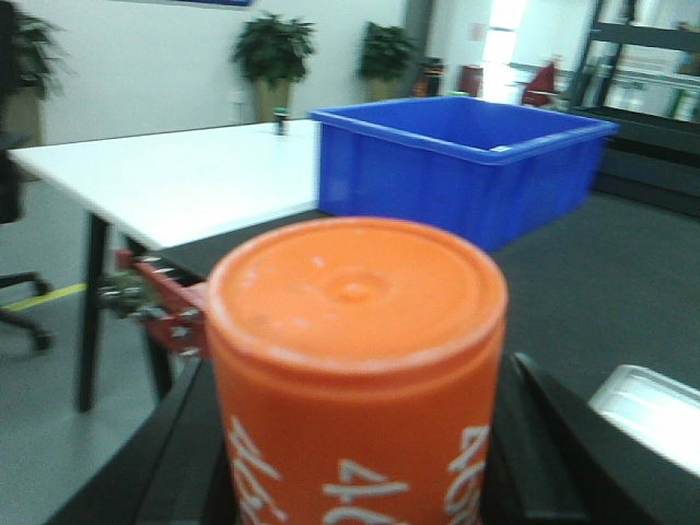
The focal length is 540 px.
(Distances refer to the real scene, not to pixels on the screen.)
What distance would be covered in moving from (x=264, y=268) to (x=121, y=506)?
38mm

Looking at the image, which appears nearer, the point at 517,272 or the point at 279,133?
the point at 517,272

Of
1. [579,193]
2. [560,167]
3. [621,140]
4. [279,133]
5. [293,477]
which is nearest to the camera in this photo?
[293,477]

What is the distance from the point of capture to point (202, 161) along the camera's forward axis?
1.34 m

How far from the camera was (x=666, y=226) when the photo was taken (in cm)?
100.5

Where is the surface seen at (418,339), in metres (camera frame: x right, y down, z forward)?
(0.009, 0.012, 0.070)

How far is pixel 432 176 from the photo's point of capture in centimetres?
79.4

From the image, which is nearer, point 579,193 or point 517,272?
point 517,272

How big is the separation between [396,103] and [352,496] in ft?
3.40

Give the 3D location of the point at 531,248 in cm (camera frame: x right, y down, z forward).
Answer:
(28.4, 0.4, 86.4)

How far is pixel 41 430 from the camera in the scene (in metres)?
1.43

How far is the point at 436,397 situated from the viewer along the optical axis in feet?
0.23

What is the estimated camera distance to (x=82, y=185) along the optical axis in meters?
1.10

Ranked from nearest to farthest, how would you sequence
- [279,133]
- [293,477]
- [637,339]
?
[293,477]
[637,339]
[279,133]

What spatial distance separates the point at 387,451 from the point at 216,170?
1.26 meters

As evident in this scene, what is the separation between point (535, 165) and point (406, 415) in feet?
2.74

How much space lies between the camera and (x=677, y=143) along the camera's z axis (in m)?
1.16

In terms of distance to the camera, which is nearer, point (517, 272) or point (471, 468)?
point (471, 468)

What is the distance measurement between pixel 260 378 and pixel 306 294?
0.02 m

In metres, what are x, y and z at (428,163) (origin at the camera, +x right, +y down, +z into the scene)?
(0.111, -0.121, 0.791)

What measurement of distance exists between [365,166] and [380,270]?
800mm

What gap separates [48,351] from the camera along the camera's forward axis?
5.764 feet

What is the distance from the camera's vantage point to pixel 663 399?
0.54 metres
